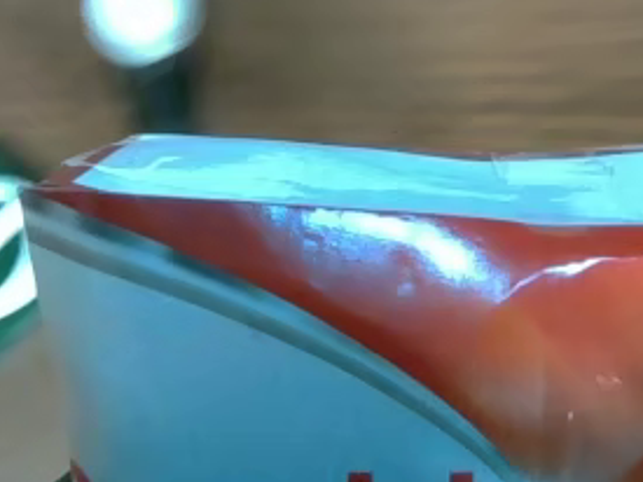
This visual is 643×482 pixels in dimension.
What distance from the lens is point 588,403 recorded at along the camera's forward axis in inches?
2.47

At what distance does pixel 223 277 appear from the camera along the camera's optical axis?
6.4 cm

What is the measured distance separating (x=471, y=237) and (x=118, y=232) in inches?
1.14

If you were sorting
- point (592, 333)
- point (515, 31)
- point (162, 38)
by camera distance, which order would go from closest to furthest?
point (592, 333) < point (162, 38) < point (515, 31)

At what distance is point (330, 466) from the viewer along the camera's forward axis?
2.54 inches

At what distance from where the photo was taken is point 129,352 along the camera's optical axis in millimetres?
66

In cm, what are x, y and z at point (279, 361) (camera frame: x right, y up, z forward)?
(-0.3, -1.0, 6.4)

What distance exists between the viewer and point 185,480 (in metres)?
0.07

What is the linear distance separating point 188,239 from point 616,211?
0.122 feet

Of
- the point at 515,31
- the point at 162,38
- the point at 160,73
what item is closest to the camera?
the point at 162,38

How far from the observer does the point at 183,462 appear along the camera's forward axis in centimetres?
6.6

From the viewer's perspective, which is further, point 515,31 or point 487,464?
point 515,31

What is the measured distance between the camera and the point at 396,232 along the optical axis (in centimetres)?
6.3

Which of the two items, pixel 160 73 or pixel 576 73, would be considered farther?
pixel 576 73

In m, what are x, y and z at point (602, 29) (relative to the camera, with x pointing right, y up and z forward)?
(0.156, 0.117, 0.400)

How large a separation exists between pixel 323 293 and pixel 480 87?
341 millimetres

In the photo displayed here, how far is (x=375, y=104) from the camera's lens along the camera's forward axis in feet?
1.23

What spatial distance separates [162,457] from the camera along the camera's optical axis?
66 mm

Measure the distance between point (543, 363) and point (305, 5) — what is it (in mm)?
344

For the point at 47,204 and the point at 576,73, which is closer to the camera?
the point at 47,204

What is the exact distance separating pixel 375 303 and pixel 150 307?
18 mm

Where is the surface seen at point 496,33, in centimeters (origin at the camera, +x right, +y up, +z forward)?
(9.4, 11.0, 39.1)
